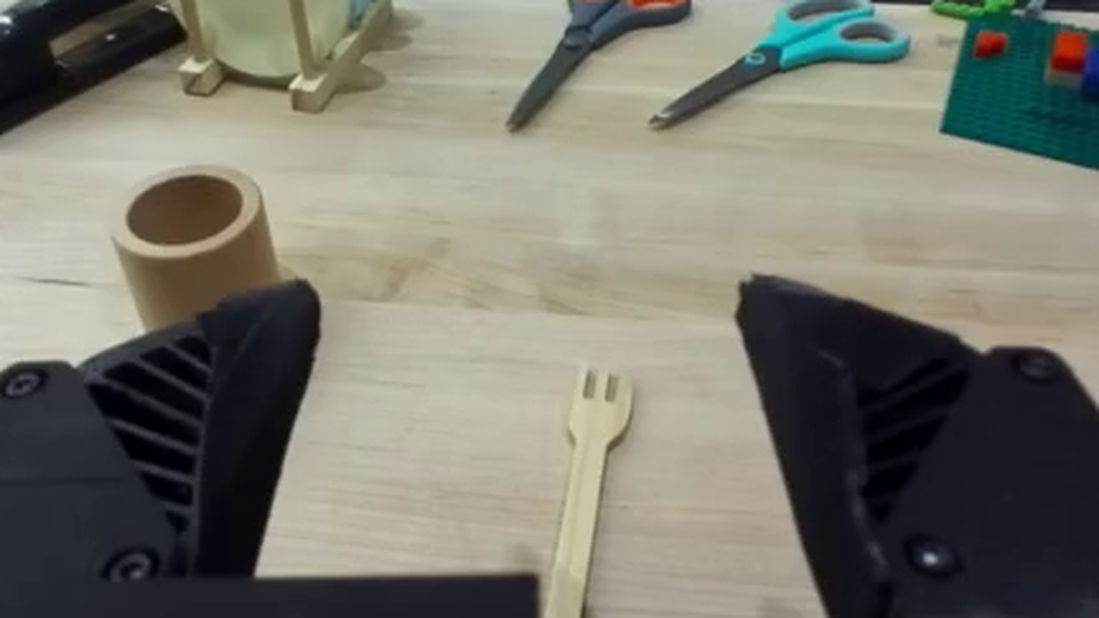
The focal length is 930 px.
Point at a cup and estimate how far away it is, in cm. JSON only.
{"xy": [197, 245], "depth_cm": 34.7}
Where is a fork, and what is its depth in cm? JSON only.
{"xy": [586, 497], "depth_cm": 32.7}
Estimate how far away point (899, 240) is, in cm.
44.0
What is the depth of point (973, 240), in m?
0.441
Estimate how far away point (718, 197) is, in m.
0.465
